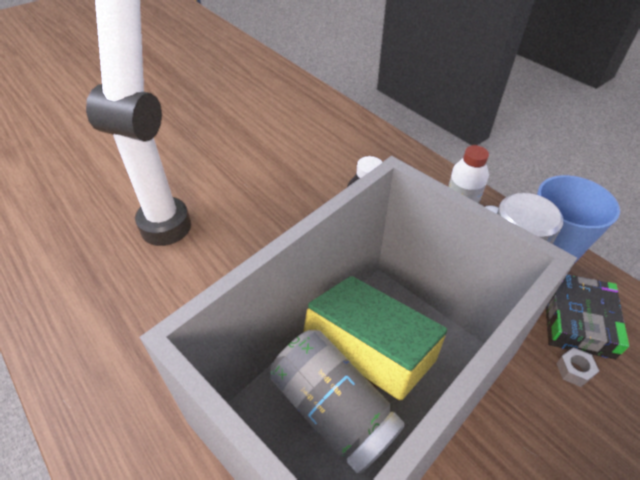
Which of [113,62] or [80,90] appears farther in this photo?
[80,90]

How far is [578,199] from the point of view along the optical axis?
1.927 feet

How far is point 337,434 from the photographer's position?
0.369m

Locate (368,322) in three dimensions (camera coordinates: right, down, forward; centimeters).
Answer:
(4.5, 7.6, 42.7)

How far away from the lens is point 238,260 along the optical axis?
612 mm

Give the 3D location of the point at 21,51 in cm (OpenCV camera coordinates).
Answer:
(-64.2, -40.5, 99.9)

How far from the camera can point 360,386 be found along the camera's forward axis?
38.3 centimetres

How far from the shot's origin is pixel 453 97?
2079mm

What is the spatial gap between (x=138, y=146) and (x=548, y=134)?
2.145 m

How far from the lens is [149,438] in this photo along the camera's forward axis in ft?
1.510

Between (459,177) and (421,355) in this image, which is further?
(459,177)

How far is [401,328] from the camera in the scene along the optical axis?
0.426 meters

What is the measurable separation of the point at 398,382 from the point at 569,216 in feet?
1.196

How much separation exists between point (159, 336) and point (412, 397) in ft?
0.899

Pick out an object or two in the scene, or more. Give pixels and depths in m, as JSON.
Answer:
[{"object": "box", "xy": [587, 318], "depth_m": 0.516}, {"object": "nut", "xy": [582, 362], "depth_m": 0.507}]

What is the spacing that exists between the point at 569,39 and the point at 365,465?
2.741m

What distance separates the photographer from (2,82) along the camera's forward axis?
91.3 centimetres

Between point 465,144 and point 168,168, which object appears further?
point 465,144
